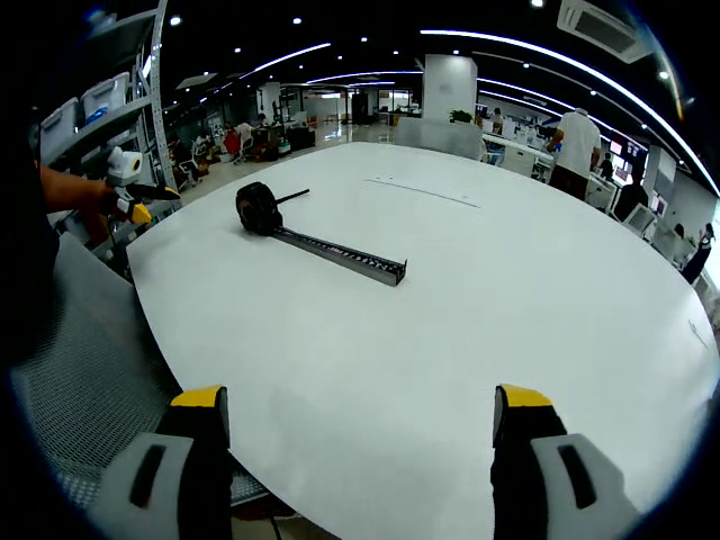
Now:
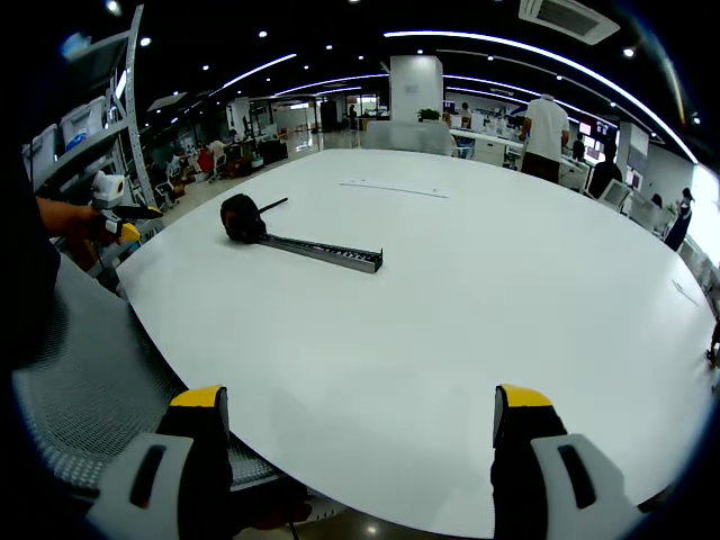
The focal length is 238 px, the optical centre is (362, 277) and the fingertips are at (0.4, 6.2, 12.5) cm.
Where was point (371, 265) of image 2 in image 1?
[393, 277]
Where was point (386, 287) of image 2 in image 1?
[405, 301]
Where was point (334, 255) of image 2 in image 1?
[353, 261]
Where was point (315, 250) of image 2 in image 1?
[333, 252]
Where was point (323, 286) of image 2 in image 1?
[338, 294]
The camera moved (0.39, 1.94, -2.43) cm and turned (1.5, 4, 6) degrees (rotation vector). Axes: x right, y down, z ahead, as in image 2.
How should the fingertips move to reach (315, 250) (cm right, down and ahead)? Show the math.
In image 1: (333, 252)
Lens distortion: small
Corrected for the turn = (333, 252) rotated by (-1.5, -4, -6) degrees = (314, 262)
Disparity in y = 262 − 250 = 12 px
Pixels from centre = 262 − 277 = -15 px
Depth = (focal length × move down − pixels from centre × move ahead) ÷ disparity = (238 × 1.94 − (-15) × (-2.43)) ÷ 12 = (461.72 − 36.45) ÷ 12 = 425.27 ÷ 12 = 35.4 cm
Right of the camera ≈ -7.2 cm
Down from the camera ≈ -4.2 cm
From the fingertips = (right, down, depth) − fingertips = (-7.2, -4.2, 35.4) − (0.4, 6.2, 12.5) = (-7.6, -10.4, 22.9) cm
Between the fingers? no
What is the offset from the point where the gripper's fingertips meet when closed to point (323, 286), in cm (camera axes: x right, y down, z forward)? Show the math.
In image 1: (338, 294)
Lens distortion: small
Corrected for the turn = (338, 294) rotated by (-1.5, -4, -6) degrees = (323, 304)
Disparity in y = 304 − 286 = 18 px
Pixels from centre = 304 − 277 = 27 px
Depth = (focal length × move down − pixels from centre × move ahead) ÷ disparity = (238 × 1.94 − 27 × (-2.43)) ÷ 18 = (461.72 − (-65.61)) ÷ 18 = 527.33 ÷ 18 = 29.3 cm
Right of the camera = (x − centre x) × depth ÷ focal length = (323 − 362) × 29.3 ÷ 238 = -4.8 cm
Down from the camera = (y − centre y) × depth ÷ focal length = (286 − 277) × 29.3 ÷ 238 = 1.1 cm
From the fingertips = (right, down, depth) − fingertips = (-4.8, 1.1, 29.3) − (0.4, 6.2, 12.5) = (-5.2, -5.1, 16.8) cm
Between the fingers? no
